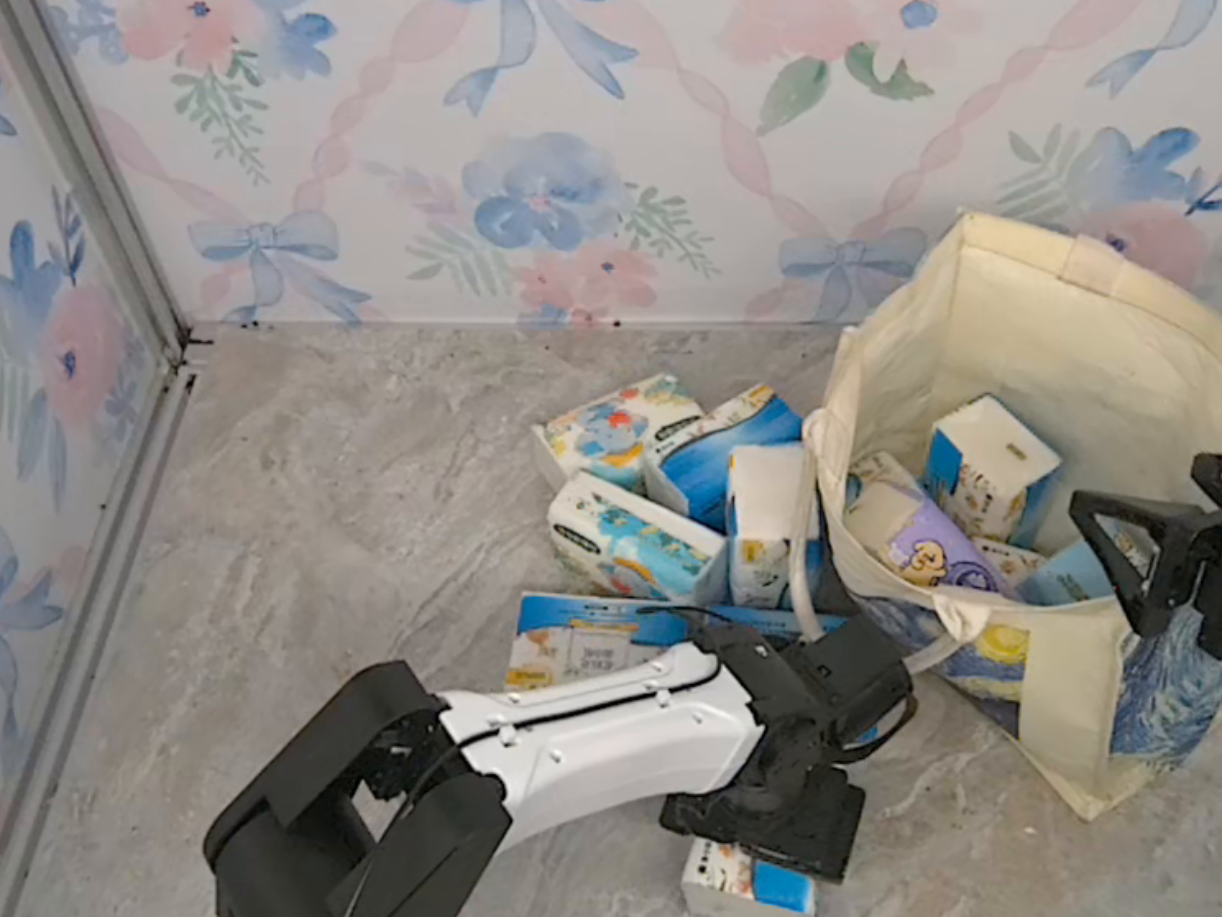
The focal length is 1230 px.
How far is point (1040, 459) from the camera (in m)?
0.977
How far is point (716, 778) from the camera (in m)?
0.623
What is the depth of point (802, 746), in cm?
65.5
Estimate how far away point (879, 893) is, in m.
0.885
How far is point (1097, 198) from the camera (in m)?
1.154
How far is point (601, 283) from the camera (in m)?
1.235
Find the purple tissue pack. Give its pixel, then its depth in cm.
(940, 551), 81.9 cm
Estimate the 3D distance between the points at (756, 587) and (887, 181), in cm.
42.5
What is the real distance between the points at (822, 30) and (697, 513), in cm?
41.5
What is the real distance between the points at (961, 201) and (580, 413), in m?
0.408
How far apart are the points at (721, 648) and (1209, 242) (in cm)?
79.9
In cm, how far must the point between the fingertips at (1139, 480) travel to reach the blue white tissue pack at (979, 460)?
33.1
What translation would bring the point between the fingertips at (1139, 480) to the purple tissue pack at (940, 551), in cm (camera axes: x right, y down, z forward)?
-6.9, 5.0, 17.3
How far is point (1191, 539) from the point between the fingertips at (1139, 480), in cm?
10.7
